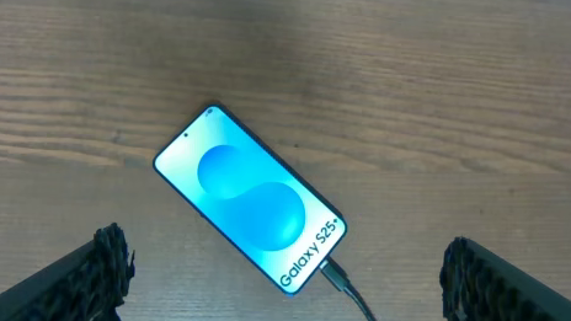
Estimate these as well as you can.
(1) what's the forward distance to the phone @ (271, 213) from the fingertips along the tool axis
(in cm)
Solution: About 18.7 cm.
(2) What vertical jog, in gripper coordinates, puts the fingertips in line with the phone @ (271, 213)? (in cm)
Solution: 13.9 cm down.
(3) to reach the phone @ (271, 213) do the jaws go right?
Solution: No.
